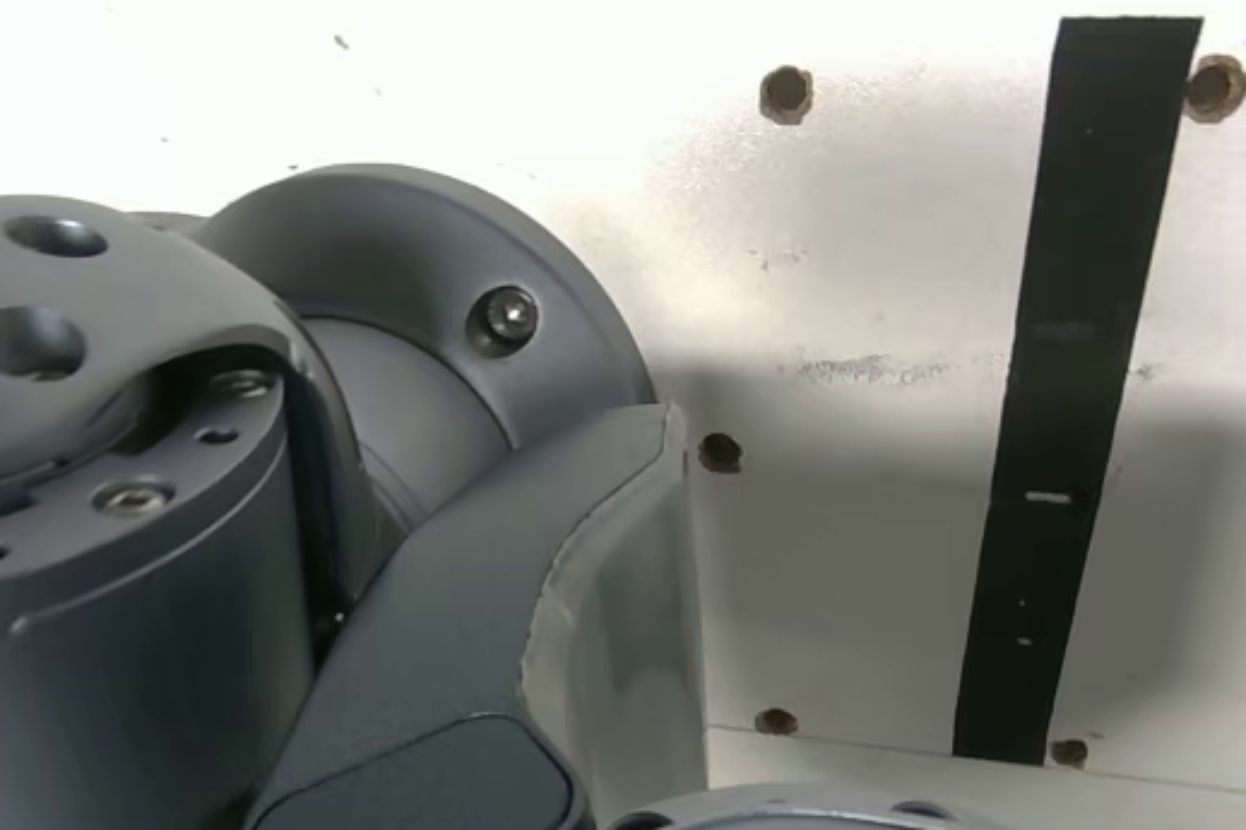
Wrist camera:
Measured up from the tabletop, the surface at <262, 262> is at 16 mm.
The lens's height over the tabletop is 165 mm.
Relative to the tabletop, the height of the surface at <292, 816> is 123 mm.
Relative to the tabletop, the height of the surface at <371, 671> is 108 mm.
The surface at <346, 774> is 119 mm above the tabletop.
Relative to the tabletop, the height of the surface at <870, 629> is 0 mm.
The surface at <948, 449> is 0 mm above the tabletop.
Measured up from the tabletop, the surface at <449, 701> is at 111 mm.
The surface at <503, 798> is 120 mm above the tabletop.
